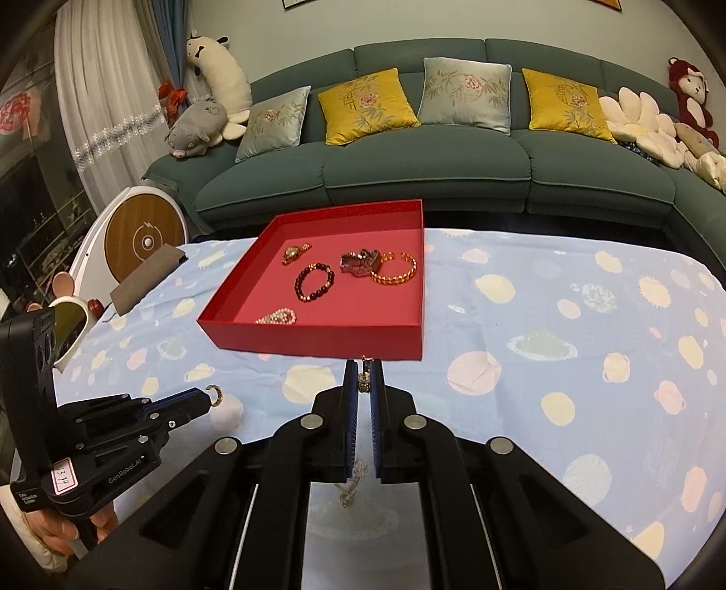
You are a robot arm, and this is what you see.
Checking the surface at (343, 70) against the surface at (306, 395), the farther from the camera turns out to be the surface at (343, 70).
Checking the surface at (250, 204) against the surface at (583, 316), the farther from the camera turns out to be the surface at (250, 204).
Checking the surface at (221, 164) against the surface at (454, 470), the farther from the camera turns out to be the surface at (221, 164).
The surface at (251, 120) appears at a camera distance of 48.7 inches.
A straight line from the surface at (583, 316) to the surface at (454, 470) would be 10.9 inches long.
